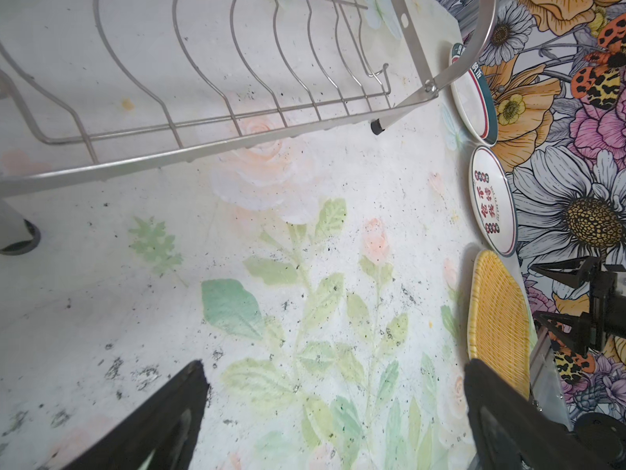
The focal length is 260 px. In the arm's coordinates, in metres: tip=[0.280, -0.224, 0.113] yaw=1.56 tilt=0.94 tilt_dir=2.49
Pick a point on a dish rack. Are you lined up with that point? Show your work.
Dish rack: at (297, 105)
Going straight down, the gripper lands at: (235, 338)
Offset right in the image ~ 0.043 m
Offset up in the image ~ 0.191 m
Image right, in the arm's axes = (cos(yaw), sin(yaw)) = (cos(1.56), sin(1.56)) = (0.011, 1.000)
Image up, in the arm's axes = (-sin(yaw), cos(yaw)) = (-1.000, 0.011)
Move = offset right * image right + offset up * image up = 0.043 * (0.011, 1.000) + 0.191 * (-1.000, 0.011) = (-0.191, 0.045) m
New position = tip + move = (0.280, -0.224) + (-0.191, 0.045) = (0.089, -0.179) m
Length of the move = sqrt((-0.191)**2 + 0.045**2) = 0.196 m
Lined up (within 0.02 m)? 0.196 >= 0.02, so no
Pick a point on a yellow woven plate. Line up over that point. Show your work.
Yellow woven plate: at (499, 314)
Going straight down, the gripper lands at: (235, 338)
Offset right in the image ~ 0.421 m
Offset up in the image ~ -0.004 m
Image right, in the arm's axes = (cos(yaw), sin(yaw)) = (cos(1.56), sin(1.56)) = (0.011, 1.000)
Image up, in the arm's axes = (-sin(yaw), cos(yaw)) = (-1.000, 0.011)
Move = offset right * image right + offset up * image up = 0.421 * (0.011, 1.000) + (-0.004) * (-1.000, 0.011) = (0.009, 0.421) m
New position = tip + move = (0.280, -0.224) + (0.009, 0.421) = (0.289, 0.197) m
Length of the move = sqrt(0.009**2 + 0.421**2) = 0.421 m
Lined up already (within 0.02 m)? 0.421 >= 0.02, so no
